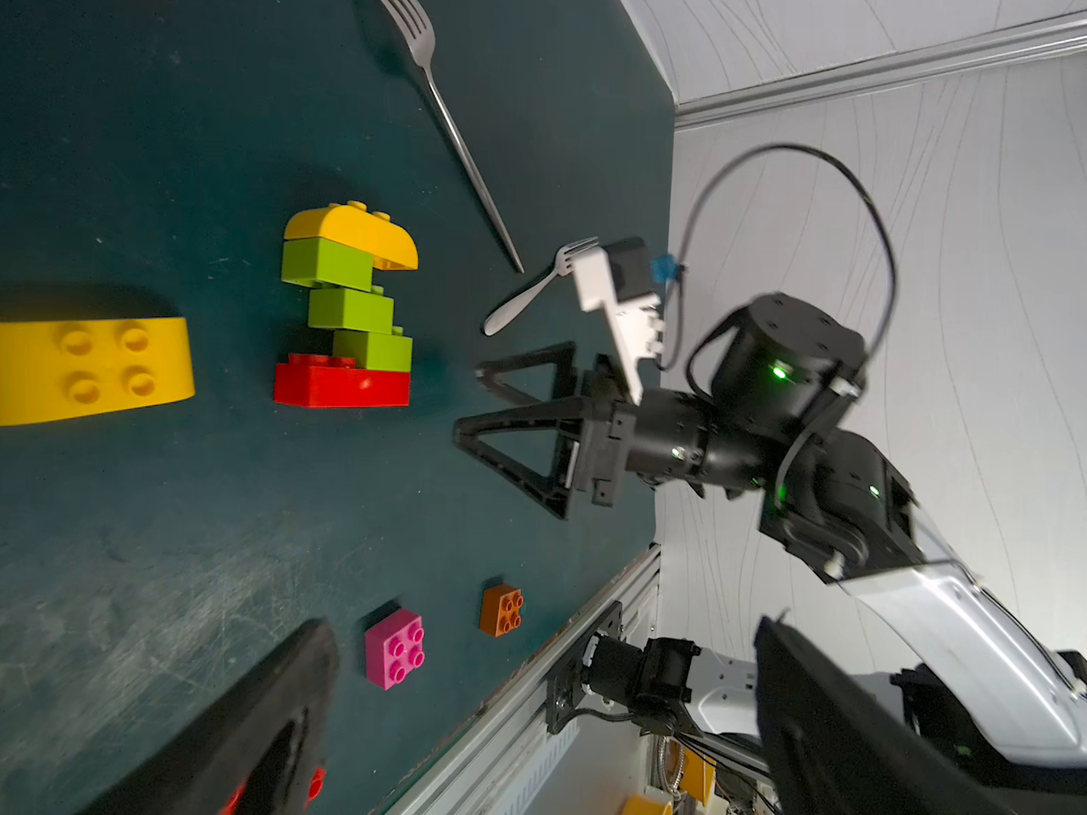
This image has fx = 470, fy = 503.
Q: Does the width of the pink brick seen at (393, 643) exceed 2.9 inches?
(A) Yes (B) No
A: (B) No
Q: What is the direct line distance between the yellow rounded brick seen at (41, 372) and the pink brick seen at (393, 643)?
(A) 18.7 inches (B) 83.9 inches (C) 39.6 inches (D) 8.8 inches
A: (D) 8.8 inches
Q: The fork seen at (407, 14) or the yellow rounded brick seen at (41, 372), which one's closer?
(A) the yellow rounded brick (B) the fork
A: (A) the yellow rounded brick
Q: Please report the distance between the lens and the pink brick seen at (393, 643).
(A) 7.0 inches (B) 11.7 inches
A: (B) 11.7 inches
